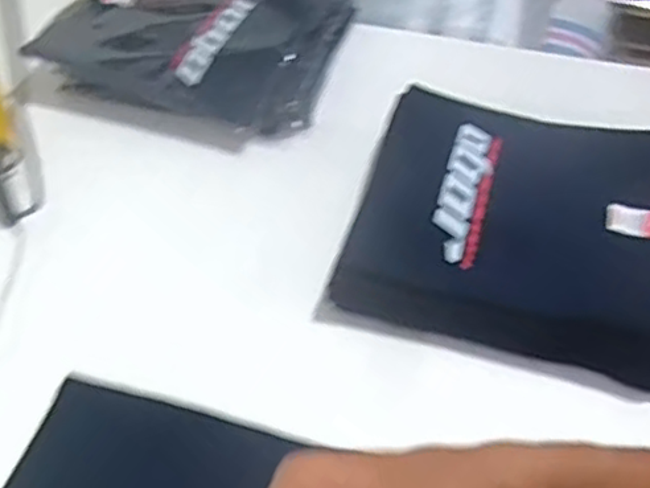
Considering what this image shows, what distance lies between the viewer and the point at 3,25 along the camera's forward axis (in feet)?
3.73

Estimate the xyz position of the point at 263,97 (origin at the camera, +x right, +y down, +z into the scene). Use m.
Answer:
(-0.077, -0.185, 0.989)

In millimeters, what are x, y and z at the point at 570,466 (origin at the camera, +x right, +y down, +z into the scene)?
(105, 95, 340)

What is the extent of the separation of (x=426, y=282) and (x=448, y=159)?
15.8 cm

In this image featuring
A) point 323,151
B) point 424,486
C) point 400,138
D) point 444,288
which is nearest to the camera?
point 424,486

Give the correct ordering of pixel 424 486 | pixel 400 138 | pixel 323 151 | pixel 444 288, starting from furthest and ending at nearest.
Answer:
pixel 323 151
pixel 400 138
pixel 444 288
pixel 424 486

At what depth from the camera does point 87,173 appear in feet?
3.19

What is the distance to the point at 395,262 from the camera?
803 millimetres

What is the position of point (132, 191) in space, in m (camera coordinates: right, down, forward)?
(-0.233, -0.064, 0.955)

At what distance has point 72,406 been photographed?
0.71 meters

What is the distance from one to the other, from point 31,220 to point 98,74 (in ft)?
0.80

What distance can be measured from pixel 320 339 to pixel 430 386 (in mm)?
120

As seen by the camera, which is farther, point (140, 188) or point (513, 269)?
point (140, 188)

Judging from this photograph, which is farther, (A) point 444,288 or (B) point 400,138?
(B) point 400,138

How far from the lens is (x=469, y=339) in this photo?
2.551 ft

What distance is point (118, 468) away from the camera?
67.8 centimetres

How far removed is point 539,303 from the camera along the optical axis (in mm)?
778

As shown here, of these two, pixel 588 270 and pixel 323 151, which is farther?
pixel 323 151

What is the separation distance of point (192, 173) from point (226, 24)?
0.22 m

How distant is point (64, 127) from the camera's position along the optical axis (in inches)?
40.38

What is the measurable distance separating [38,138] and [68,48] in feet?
0.45

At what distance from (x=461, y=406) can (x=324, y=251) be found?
229mm

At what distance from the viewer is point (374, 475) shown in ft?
1.01
